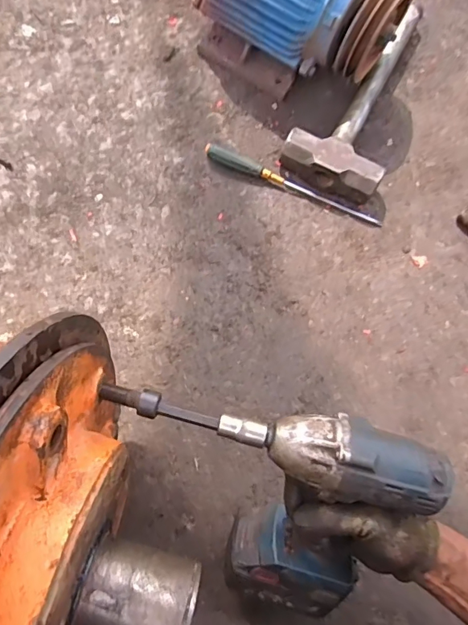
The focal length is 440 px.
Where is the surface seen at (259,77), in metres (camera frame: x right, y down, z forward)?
(0.031, -0.344, 0.698)

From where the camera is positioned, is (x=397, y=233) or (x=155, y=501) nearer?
(x=155, y=501)

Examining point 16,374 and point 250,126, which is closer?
point 16,374

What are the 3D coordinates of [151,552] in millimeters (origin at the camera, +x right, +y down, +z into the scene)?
(-64, 186, 320)

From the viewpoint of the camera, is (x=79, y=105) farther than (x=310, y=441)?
Yes

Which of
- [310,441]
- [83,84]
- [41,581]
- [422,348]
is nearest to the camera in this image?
[41,581]

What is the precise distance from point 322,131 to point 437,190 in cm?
18.5

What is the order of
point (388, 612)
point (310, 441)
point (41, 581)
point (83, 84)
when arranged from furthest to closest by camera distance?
point (83, 84), point (388, 612), point (310, 441), point (41, 581)

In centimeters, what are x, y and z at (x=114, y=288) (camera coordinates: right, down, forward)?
(-16.8, -3.1, 59.5)

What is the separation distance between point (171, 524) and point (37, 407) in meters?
0.338

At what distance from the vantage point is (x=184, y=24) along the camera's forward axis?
2.389 feet

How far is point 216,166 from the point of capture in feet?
2.153

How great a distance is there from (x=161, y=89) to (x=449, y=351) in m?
0.552

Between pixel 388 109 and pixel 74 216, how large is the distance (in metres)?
0.485

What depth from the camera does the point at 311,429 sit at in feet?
1.139

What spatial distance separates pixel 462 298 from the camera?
2.074 ft

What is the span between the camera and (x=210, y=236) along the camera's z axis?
630 mm

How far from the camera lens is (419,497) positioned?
13.37 inches

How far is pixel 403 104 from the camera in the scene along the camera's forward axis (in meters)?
0.719

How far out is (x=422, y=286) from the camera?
2.081 feet

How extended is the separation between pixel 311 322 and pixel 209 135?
0.313 meters

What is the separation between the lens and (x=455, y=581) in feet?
1.245

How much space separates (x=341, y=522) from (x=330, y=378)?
24.5 cm
